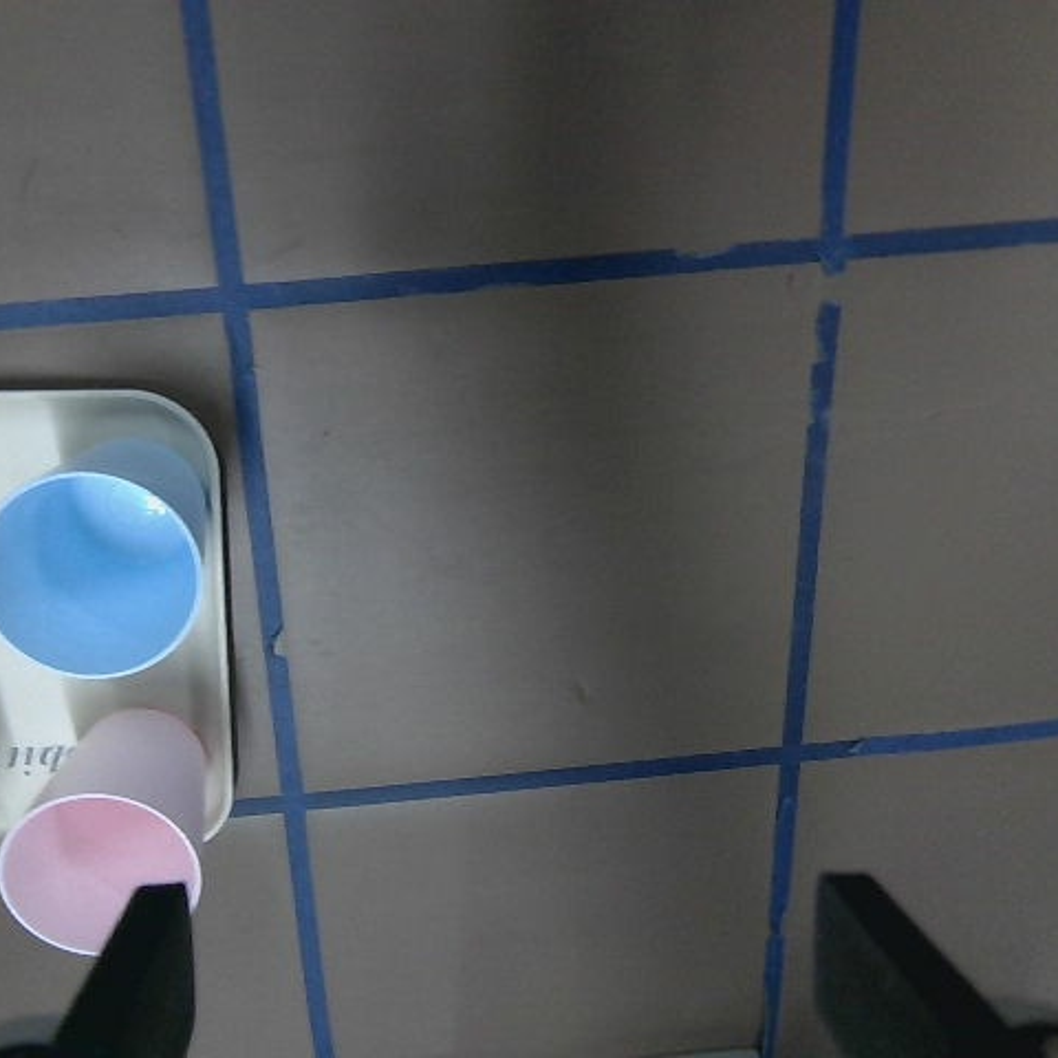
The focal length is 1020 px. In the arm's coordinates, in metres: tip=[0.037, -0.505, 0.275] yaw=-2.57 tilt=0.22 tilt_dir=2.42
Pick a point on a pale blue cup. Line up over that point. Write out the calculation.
Pale blue cup: pixel (91, 552)
Spot straight below the gripper: (407, 454)
Gap right in the image ≈ -0.131 m
Gap up in the image ≈ -0.031 m
Image right, in the arm's axes = (cos(yaw), sin(yaw)) = (cos(-2.57), sin(-2.57)) = (-0.841, -0.541)
Image up, in the arm's axes = (-sin(yaw), cos(yaw)) = (0.541, -0.841)
Move = gap right × image right + gap up × image up = -0.131 × (-0.841, -0.541) + (-0.031) × (0.541, -0.841) = (0.093, 0.097) m
Target = tip + move = (0.037, -0.505) + (0.093, 0.097) = (0.130, -0.408) m
Length of the move = √(0.093² + 0.097²) = 0.134 m
Lined up before moving (within 0.02 m)? 0.134 ≥ 0.02, so no
